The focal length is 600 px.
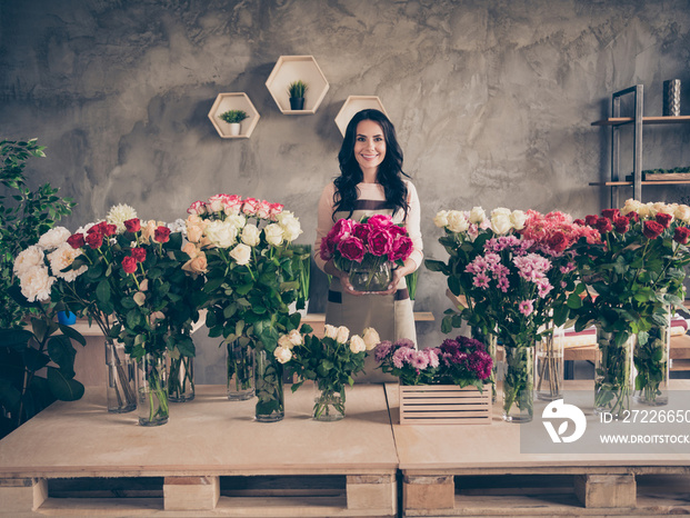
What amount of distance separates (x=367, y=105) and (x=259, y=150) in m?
0.82

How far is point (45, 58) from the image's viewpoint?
4.19 metres

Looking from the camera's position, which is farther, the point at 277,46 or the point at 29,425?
the point at 277,46

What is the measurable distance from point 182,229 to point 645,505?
1330mm

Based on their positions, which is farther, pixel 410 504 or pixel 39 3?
pixel 39 3

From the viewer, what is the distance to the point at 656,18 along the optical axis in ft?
13.3

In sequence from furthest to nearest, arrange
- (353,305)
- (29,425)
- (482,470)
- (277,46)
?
(277,46) → (353,305) → (29,425) → (482,470)

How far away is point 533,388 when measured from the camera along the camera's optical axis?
61.2 inches

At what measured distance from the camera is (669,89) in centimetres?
394

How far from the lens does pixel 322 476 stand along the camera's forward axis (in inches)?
58.7

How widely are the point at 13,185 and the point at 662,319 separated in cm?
329

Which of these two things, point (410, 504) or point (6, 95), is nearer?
point (410, 504)

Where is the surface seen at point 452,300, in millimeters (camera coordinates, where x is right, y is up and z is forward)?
(708, -274, 3934)

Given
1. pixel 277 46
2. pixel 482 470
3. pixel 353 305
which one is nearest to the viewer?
pixel 482 470

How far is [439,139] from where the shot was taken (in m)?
4.18

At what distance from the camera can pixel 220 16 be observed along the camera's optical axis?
4140mm

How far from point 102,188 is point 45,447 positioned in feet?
10.4

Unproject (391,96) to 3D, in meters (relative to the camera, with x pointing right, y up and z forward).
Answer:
(0.32, 1.13, 4.15)

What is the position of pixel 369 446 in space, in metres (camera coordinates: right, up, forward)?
(0.06, -0.43, 1.38)

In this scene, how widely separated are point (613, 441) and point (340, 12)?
11.5ft

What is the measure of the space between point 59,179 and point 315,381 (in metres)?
3.49

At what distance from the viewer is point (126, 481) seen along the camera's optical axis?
1493 mm

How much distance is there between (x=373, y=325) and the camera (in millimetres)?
2440
